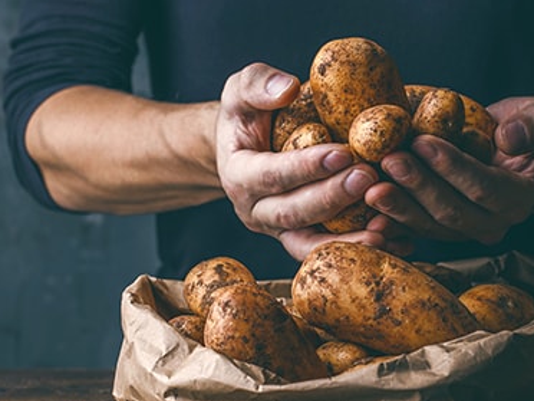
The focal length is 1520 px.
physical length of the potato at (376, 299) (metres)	0.12
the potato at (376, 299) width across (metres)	0.06
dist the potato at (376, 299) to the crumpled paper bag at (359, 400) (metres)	0.09
